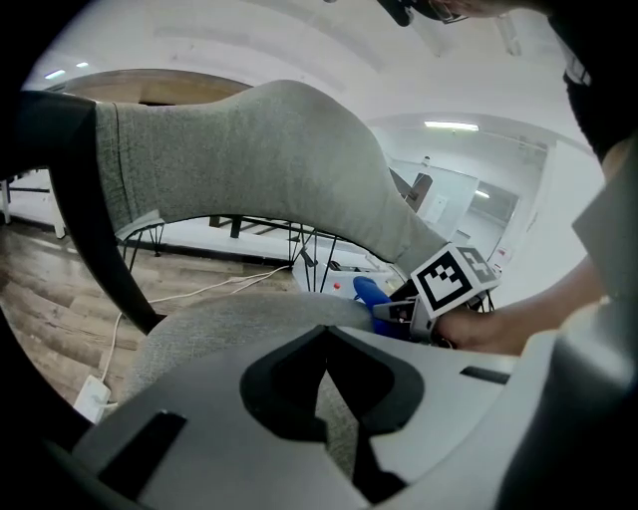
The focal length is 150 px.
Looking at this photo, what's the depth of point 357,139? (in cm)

25.8 centimetres

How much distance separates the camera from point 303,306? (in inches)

9.0 inches

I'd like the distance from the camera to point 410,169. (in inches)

130.9 inches

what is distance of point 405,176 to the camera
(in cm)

344.7 centimetres

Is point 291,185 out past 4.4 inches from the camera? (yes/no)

yes

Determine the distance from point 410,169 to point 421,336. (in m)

4.502 metres

